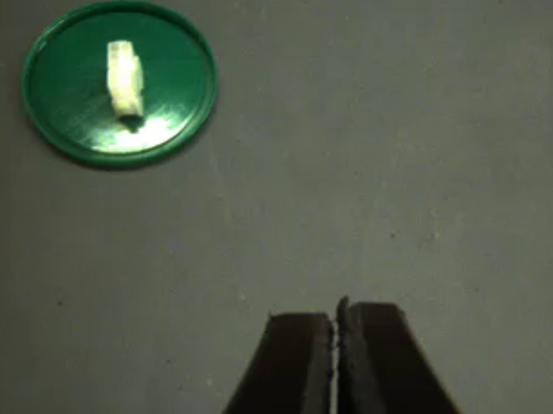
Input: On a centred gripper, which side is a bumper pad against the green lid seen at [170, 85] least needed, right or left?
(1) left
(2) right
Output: (2) right
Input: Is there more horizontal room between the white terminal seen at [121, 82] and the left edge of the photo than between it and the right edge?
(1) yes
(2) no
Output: (2) no
